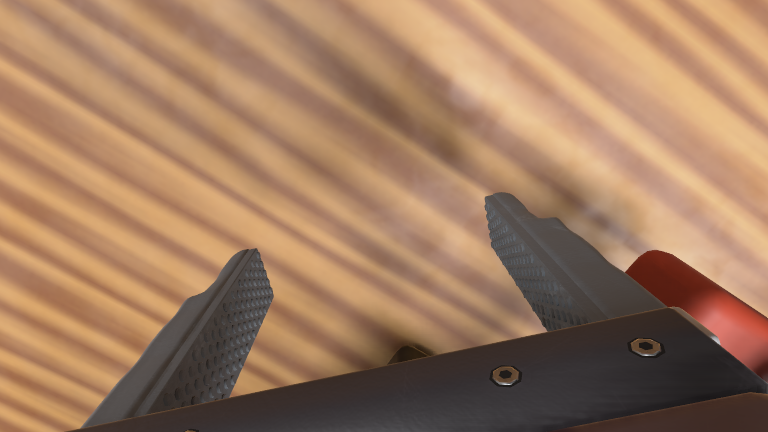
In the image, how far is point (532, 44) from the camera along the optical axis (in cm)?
22.6

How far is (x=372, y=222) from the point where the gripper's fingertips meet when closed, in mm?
75

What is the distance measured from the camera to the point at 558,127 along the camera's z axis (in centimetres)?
23.9

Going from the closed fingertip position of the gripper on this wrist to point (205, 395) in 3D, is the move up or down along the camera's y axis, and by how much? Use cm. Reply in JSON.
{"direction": "down", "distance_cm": 3.5}

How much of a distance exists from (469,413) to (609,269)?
0.06 metres

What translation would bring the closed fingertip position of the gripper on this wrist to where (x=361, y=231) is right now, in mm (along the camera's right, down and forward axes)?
(-10, -4, 76)

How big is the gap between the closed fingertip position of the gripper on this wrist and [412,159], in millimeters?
79

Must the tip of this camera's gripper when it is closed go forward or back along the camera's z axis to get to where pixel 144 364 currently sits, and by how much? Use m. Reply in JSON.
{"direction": "back", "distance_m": 0.071}

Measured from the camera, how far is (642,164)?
24.3 centimetres

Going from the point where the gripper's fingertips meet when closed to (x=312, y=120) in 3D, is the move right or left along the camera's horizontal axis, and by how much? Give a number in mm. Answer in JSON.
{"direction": "left", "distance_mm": 36}

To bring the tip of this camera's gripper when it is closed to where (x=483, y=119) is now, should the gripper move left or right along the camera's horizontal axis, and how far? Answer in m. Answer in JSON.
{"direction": "right", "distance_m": 0.058}

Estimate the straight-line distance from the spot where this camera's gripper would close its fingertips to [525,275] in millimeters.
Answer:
69

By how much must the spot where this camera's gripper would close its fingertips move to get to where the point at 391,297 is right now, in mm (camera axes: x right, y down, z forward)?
(8, 38, 90)

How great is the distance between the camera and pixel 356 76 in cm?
23.4

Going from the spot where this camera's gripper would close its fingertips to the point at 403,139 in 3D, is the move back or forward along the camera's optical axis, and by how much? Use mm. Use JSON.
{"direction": "forward", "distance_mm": 58}

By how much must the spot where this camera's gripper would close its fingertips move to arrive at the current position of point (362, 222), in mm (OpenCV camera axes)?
(-9, -10, 74)

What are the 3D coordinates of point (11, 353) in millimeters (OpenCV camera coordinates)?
(-253, 93, 298)

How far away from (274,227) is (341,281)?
53 millimetres

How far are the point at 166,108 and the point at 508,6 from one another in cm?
19.0

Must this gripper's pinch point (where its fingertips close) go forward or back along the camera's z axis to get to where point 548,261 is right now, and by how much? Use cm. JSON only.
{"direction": "back", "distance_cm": 6.8}
